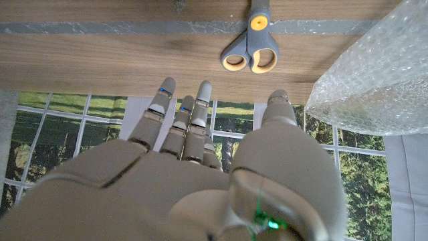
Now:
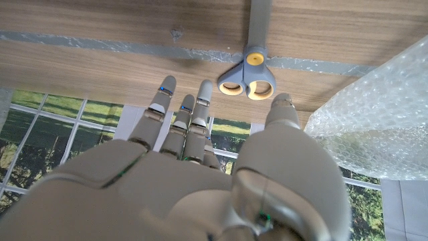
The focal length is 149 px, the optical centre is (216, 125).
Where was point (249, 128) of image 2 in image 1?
[252, 108]
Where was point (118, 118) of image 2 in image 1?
[123, 110]
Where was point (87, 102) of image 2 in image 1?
[92, 97]
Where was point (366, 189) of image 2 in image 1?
[371, 156]
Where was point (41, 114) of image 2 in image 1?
[48, 113]
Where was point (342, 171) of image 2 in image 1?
[346, 141]
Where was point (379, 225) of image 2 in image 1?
[385, 188]
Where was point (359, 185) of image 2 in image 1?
[364, 153]
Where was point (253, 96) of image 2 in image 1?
[257, 70]
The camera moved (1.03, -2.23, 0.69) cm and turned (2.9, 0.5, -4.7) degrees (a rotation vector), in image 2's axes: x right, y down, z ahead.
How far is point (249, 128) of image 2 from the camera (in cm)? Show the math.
Match in image 1: (252, 108)
Lens distortion: small
Without the rotation = (252, 108) rotated by (-2.9, -0.5, 4.7) degrees = (251, 119)
Parallax in y = 119 - 128 = -9 px, too small to triangulate
Estimated depth ~ 42.4 cm
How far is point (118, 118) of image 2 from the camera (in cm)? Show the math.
Match in image 1: (123, 110)
Lens distortion: small
Without the rotation = (123, 110) rotated by (-2.9, -0.5, 4.7) degrees = (123, 110)
Parallax in y = 110 - 118 = -8 px, too small to triangulate
Estimated depth ~ 43.9 cm
